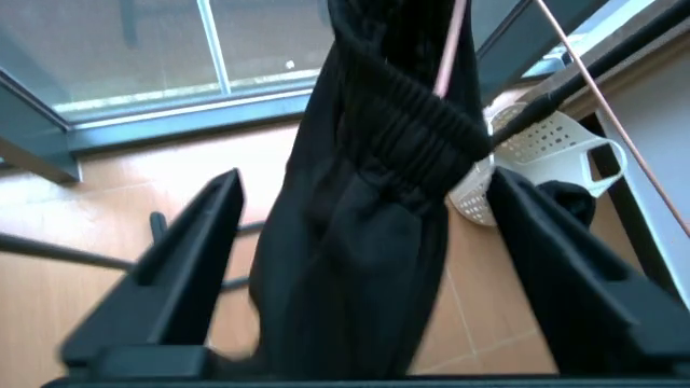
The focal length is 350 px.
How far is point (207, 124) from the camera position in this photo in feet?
4.092

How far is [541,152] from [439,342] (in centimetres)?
79.5

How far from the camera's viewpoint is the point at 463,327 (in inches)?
47.88

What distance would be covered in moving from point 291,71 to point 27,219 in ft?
3.272

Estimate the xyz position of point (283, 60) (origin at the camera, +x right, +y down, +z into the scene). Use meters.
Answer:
(-0.195, -0.456, 1.187)

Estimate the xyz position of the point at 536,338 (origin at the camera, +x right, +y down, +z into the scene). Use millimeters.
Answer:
(703, 519, 1241)

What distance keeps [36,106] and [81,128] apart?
169mm

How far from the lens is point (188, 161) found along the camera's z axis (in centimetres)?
126.7

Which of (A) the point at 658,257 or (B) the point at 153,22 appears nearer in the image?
(B) the point at 153,22

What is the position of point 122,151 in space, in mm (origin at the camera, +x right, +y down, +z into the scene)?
(-778, -155, 1241)

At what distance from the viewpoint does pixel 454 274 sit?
1.277 m

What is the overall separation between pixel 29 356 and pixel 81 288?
8.44 inches

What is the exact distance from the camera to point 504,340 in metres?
1.219

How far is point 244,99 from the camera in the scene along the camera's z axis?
1304 millimetres

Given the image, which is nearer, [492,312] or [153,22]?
[153,22]

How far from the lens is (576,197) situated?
105.6 cm

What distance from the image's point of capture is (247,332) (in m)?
1.127

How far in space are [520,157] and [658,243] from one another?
2.078ft

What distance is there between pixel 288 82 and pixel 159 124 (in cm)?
48.4

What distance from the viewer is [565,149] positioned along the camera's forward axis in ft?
4.013

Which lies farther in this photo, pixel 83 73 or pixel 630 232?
pixel 630 232
